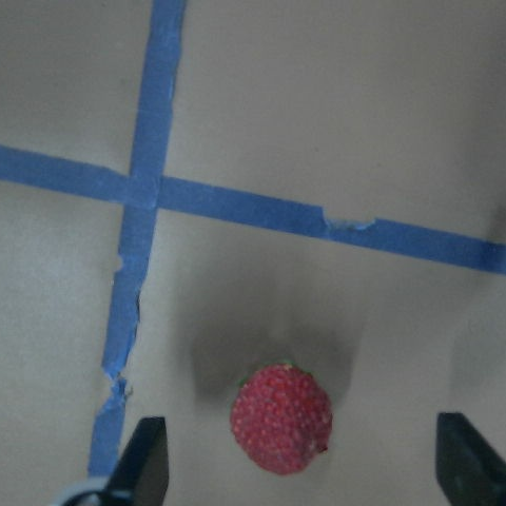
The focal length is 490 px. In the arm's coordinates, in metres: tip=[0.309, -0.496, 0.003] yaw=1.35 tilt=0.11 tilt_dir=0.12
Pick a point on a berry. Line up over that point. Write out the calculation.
Berry: at (279, 416)
Where the gripper would land: (299, 431)
Offset right in the picture ≈ -0.007 m
Offset up in the picture ≈ 0.017 m
Picture right, in the arm's axes = (cos(yaw), sin(yaw)) = (cos(1.35), sin(1.35)) = (0.219, 0.976)
Picture up, in the arm's axes = (-sin(yaw), cos(yaw)) = (-0.976, 0.219)
Move = offset right × picture right + offset up × picture up = -0.007 × (0.219, 0.976) + 0.017 × (-0.976, 0.219) = (-0.018, -0.003) m
Target = tip + move = (0.309, -0.496) + (-0.018, -0.003) = (0.291, -0.499) m
Distance to move = √((-0.018)² + (-0.003)²) = 0.018 m
Lined up already (within 0.02 m)? 0.018 < 0.02, so yes
